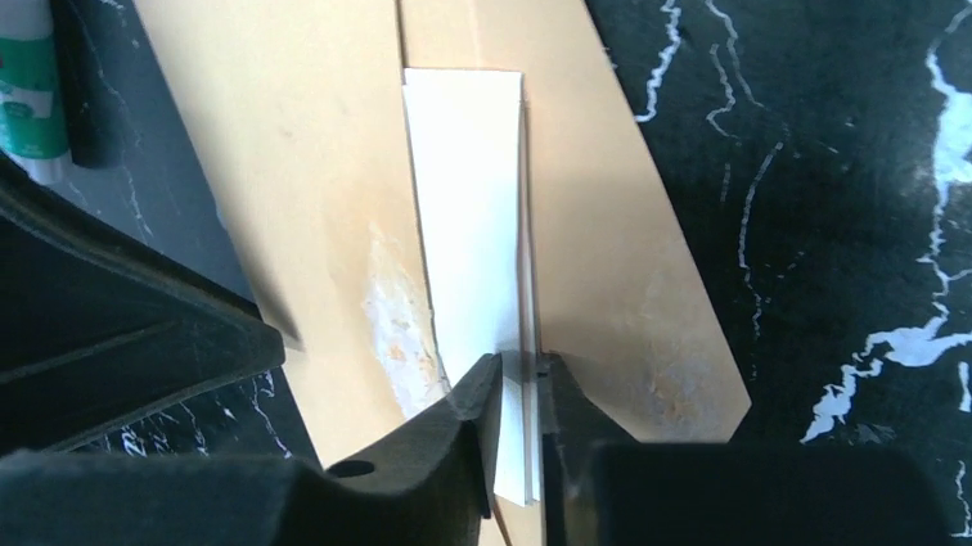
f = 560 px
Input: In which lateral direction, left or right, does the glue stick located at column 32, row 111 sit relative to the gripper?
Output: left
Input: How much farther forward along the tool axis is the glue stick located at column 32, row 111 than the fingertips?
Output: about 89 mm
